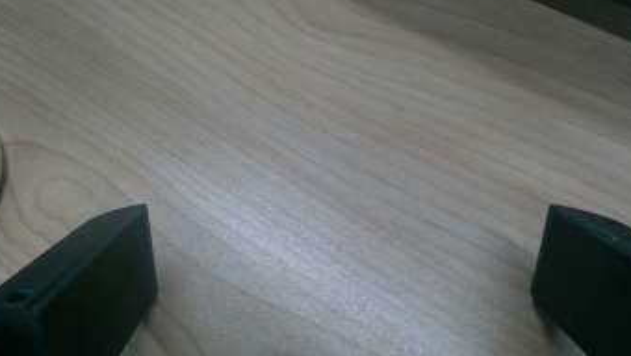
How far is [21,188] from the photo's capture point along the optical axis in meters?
0.13

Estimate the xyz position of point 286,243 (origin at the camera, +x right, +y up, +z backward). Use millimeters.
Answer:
(-9, -20, -122)

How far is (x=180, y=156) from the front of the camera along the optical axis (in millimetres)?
137

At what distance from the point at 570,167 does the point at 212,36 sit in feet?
0.47

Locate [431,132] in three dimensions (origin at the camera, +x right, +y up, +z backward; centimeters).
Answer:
(4.0, 1.6, -14.2)

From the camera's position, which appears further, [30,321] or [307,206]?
[307,206]

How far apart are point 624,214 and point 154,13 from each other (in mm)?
191

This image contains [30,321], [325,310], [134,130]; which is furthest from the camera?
[134,130]

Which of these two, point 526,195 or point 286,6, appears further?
point 286,6

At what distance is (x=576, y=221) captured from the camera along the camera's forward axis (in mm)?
73

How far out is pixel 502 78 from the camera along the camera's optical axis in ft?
0.50

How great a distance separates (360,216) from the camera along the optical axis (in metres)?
0.13

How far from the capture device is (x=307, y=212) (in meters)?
0.13

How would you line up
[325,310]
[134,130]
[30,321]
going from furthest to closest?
1. [134,130]
2. [325,310]
3. [30,321]

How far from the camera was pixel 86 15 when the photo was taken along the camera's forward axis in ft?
0.57

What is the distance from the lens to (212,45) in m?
0.16

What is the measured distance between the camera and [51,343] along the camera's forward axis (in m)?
0.06

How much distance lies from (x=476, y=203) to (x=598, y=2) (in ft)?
0.35

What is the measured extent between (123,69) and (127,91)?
0.01 meters

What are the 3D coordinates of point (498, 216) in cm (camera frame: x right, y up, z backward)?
(5.7, -1.2, -12.6)

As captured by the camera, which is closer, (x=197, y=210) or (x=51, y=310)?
(x=51, y=310)

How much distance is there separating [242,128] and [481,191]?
0.08 metres

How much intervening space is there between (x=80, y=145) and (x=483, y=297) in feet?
0.46
